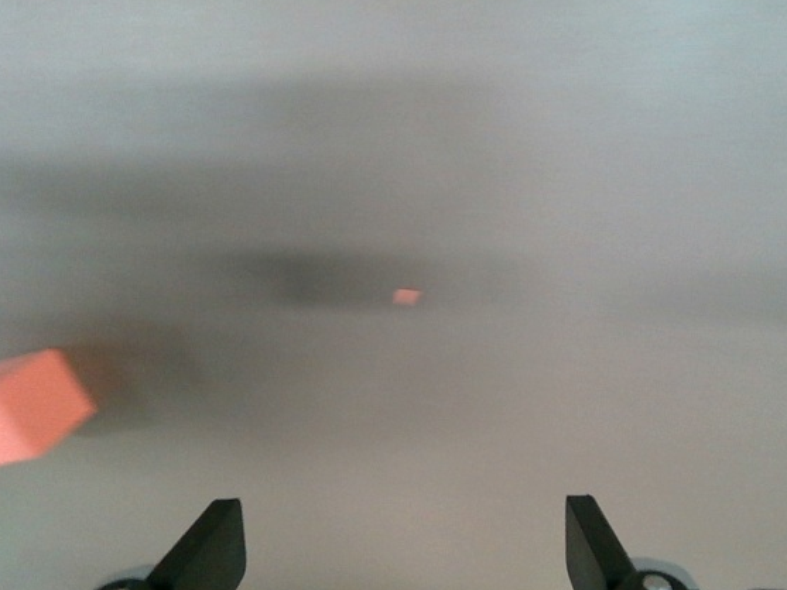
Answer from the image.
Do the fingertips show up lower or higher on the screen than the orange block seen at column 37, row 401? lower
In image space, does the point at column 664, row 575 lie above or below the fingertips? below
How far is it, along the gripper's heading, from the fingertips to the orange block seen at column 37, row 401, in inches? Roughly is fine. approx. 9in
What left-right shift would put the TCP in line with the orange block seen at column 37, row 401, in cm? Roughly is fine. left 28cm
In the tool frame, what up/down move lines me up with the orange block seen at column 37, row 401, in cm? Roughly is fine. down 4cm
